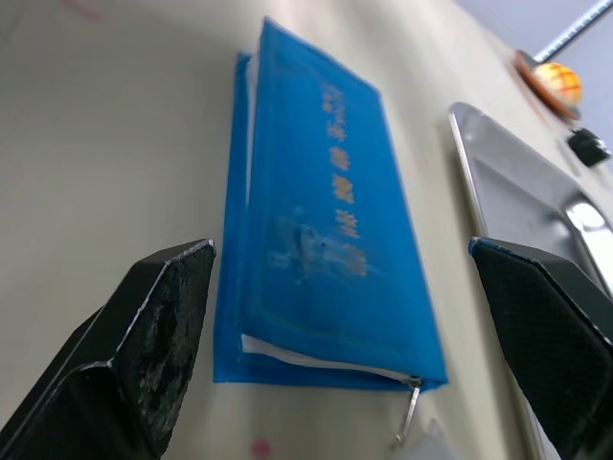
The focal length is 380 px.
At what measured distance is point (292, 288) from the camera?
10.9cm

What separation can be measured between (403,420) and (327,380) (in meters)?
0.035

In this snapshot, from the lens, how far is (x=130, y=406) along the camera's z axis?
0.060 meters

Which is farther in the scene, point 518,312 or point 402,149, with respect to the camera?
point 402,149

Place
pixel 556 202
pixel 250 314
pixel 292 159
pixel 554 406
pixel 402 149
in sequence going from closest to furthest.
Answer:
1. pixel 554 406
2. pixel 250 314
3. pixel 292 159
4. pixel 402 149
5. pixel 556 202

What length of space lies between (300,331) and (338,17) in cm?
27.7

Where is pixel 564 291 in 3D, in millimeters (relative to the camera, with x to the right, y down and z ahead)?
(45, 11, 65)

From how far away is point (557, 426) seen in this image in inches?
2.63

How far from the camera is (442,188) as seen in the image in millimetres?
238

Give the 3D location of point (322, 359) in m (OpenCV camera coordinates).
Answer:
(0.004, 0.037, 0.104)

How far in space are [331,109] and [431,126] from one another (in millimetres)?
134

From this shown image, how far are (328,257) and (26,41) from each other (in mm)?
129

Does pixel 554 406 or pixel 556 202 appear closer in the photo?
pixel 554 406

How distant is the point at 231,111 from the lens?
0.167m

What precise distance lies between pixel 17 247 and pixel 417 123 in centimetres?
24.7

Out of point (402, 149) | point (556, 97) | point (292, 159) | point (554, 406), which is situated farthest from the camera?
point (556, 97)

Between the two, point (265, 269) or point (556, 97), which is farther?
point (556, 97)

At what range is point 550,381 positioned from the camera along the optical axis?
0.069 m

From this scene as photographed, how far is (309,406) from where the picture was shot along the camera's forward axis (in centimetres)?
11.5

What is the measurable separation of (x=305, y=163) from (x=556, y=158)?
45.0 centimetres

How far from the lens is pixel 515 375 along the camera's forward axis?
8.0cm

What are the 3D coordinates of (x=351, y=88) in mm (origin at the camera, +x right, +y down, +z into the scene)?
(24, -74, 202)

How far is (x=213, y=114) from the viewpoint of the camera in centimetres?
15.9
